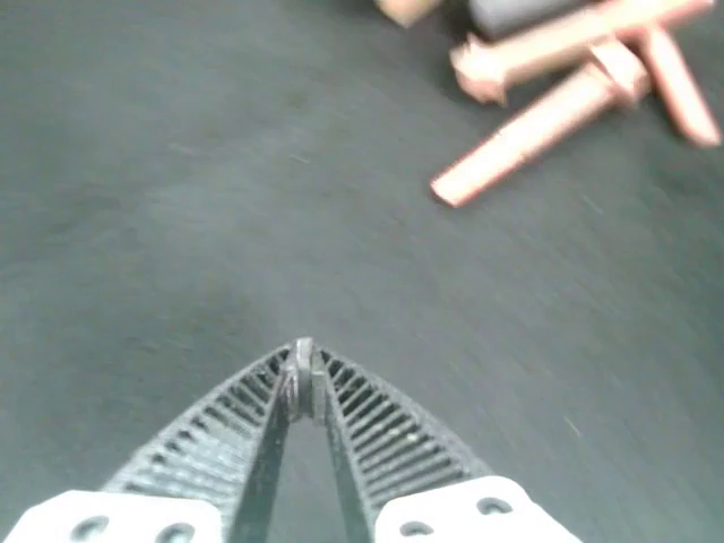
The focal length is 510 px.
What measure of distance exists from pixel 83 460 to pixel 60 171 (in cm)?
13.1

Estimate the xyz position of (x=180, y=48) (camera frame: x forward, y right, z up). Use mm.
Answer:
(210, -70, 88)

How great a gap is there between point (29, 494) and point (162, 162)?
0.560ft

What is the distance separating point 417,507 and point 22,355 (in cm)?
23.1

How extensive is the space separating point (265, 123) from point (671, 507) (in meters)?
0.206

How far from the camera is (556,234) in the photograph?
17.9 cm

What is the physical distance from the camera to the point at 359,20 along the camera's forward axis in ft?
0.631

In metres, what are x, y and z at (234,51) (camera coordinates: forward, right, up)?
(0.205, -0.046, 0.084)

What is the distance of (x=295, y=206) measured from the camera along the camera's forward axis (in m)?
0.202

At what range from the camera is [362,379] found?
107 millimetres

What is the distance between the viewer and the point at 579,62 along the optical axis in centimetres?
17.5

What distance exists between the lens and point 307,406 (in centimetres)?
11.5

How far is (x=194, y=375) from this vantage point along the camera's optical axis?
21.9 cm

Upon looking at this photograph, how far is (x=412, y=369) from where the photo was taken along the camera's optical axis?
0.643 ft

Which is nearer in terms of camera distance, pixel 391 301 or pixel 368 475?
pixel 368 475

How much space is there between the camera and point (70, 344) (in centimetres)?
23.1

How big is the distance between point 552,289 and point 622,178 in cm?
4.4

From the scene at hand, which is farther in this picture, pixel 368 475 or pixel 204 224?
pixel 204 224

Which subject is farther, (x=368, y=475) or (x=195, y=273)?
(x=195, y=273)

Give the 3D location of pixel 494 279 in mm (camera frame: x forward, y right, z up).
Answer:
(186, 52, -6)

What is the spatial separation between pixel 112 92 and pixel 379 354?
0.157 m
